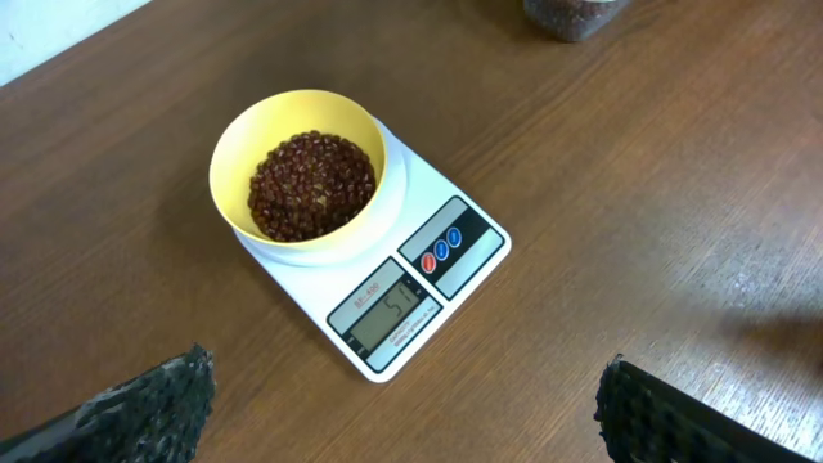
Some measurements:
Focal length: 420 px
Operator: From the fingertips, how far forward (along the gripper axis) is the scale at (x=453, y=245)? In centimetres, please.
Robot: 21.7 centimetres or so.
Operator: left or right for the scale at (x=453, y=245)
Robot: That's right.
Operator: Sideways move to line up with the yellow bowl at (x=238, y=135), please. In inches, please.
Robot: From here, 4.9 inches left.
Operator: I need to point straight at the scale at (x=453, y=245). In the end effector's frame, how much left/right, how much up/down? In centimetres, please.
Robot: You'd move 3.2 centimetres right and 7.9 centimetres down.
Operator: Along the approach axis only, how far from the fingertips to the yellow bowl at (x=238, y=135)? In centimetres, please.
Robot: Around 22.7 centimetres to go.
